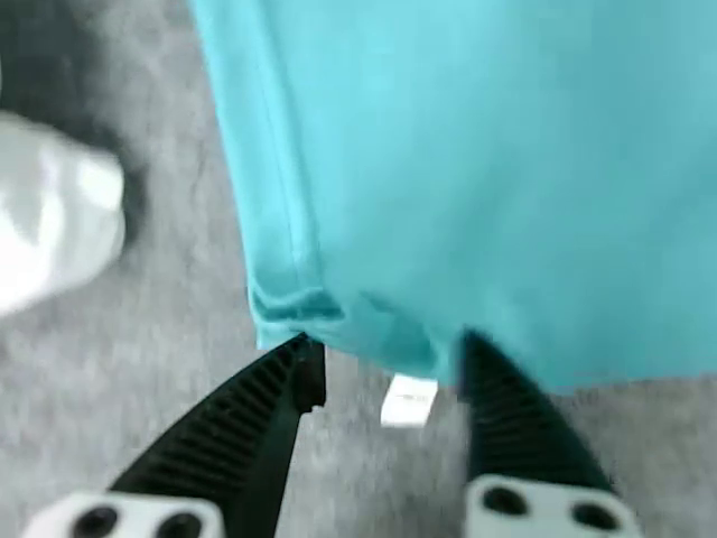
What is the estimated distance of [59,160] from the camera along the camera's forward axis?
13.0 centimetres

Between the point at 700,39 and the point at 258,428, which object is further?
the point at 700,39

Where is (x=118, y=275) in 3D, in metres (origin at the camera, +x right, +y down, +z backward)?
(-0.068, 0.004, -0.153)

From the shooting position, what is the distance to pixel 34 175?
0.127 meters

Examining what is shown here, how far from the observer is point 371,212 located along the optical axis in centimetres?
14.4

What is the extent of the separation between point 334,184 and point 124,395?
0.316 feet

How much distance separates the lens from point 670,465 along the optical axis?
177mm

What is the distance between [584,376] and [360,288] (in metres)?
0.075

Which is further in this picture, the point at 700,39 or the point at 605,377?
the point at 605,377

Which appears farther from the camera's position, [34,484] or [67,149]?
[34,484]

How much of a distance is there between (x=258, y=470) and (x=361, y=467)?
0.312 feet

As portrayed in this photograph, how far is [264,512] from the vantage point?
90 millimetres

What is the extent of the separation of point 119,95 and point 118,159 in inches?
0.68

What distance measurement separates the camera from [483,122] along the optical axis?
5.42 inches

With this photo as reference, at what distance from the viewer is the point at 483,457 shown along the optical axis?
8.6 centimetres

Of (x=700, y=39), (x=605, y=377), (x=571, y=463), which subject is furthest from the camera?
(x=605, y=377)

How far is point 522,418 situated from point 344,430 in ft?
0.276

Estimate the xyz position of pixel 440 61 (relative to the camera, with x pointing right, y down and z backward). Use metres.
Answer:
(0.025, -0.052, -0.133)

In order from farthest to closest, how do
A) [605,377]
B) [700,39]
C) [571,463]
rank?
[605,377] > [700,39] > [571,463]

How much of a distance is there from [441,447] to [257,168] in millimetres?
109

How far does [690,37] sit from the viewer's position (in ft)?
0.416

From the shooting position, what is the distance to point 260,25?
13.0 cm

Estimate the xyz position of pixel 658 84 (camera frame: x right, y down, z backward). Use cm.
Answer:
(8.1, -4.6, -13.1)
